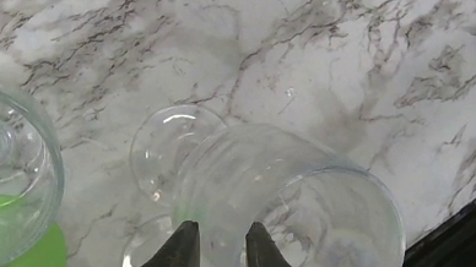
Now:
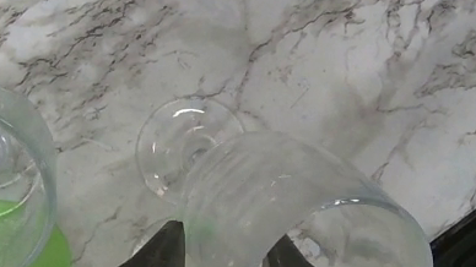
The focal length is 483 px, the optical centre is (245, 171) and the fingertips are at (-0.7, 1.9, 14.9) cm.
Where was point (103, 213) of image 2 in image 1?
[99, 210]
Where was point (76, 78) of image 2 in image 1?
[77, 81]
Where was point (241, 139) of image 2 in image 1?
[228, 130]
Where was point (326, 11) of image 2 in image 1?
[312, 25]
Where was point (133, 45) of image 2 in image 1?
[131, 51]
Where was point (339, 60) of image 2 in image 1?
[323, 71]
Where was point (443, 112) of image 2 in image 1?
[421, 122]
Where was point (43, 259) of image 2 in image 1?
[40, 252]
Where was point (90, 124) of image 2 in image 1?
[89, 124]
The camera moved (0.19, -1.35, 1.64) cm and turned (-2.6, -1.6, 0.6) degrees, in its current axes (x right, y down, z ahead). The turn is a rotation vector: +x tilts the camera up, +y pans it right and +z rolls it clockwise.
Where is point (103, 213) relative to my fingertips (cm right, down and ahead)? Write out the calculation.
In image 1: (99, 210)
Lens distortion: small
Without the rotation = (99, 210) rotated by (2.6, 1.6, -0.6) degrees = (114, 189)
Disparity in y = 189 − 213 = -24 px
Pixels from centre = 189 − 171 = 18 px
Depth = (focal length × move down − pixels from centre × move ahead) / disparity = (483 × (-1.35) − 18 × 1.64) / (-24) = (-652.05 − 29.52) / (-24) = -681.57 / (-24) = 28.4 cm
Right of the camera = (x − centre x) × depth / focal length = (103 − 245) × 28.4 / 483 = -8.3 cm
Down from the camera = (y − centre y) × depth / focal length = (213 − 171) × 28.4 / 483 = 2.5 cm
Offset = (right, down, depth) − fingertips = (-8.3, 2.5, 28.4) − (-0.7, 1.9, 14.9) = (-7.6, 0.6, 13.5) cm
Would the fingertips close on that exact spot? no
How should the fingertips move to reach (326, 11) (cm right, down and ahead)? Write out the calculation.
In image 1: (312, 25)
Lens distortion: small
Without the rotation = (312, 25) rotated by (2.6, 1.6, -0.6) degrees = (325, -1)
Disparity in y = -1 − 11 = -12 px
Pixels from centre = -1 − 171 = -172 px
Depth = (focal length × move down − pixels from centre × move ahead) / disparity = (483 × (-1.35) − (-172) × 1.64) / (-12) = (-652.05 − (-282.08)) / (-12) = -369.97 / (-12) = 30.8 cm
Right of the camera = (x − centre x) × depth / focal length = (326 − 245) × 30.8 / 483 = 5.2 cm
Down from the camera = (y − centre y) × depth / focal length = (11 − 171) × 30.8 / 483 = -10.2 cm
Offset = (right, down, depth) − fingertips = (5.2, -10.2, 30.8) − (-0.7, 1.9, 14.9) = (5.9, -12.1, 15.9) cm
Would the fingertips close on that exact spot? no
